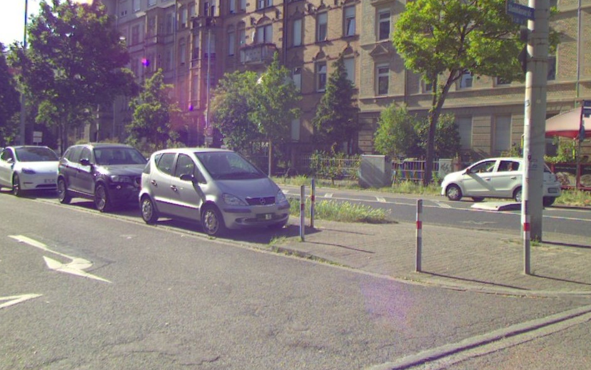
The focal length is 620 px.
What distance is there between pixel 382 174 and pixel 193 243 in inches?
764

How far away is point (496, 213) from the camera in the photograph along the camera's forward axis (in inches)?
597

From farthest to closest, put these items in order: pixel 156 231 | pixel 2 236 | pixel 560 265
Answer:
1. pixel 156 231
2. pixel 2 236
3. pixel 560 265

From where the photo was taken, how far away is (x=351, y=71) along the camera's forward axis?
44.0 meters

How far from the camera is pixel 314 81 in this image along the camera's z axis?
1828 inches

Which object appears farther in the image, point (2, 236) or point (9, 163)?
point (9, 163)

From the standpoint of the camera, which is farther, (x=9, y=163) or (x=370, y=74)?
(x=370, y=74)

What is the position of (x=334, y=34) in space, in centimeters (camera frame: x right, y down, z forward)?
(280, -1046, 4470)

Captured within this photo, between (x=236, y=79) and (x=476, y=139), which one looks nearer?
(x=476, y=139)

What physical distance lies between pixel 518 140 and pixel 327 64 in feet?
63.9

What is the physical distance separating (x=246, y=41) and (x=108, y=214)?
3973 centimetres

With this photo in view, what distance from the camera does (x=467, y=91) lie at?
3764cm

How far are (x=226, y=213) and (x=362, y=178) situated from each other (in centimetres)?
1910

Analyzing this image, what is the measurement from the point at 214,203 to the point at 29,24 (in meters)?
19.1

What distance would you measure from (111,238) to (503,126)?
29.2 metres

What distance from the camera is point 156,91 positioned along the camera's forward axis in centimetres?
4344

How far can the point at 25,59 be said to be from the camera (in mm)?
25943

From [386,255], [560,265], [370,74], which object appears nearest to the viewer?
[560,265]

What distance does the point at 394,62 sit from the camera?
40575 mm

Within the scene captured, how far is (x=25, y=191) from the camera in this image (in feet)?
68.9

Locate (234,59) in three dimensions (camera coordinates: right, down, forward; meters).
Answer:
(-5.44, -10.63, 54.18)

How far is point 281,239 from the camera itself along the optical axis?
403 inches

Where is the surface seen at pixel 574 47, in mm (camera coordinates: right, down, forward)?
(13908, -6697, 32315)
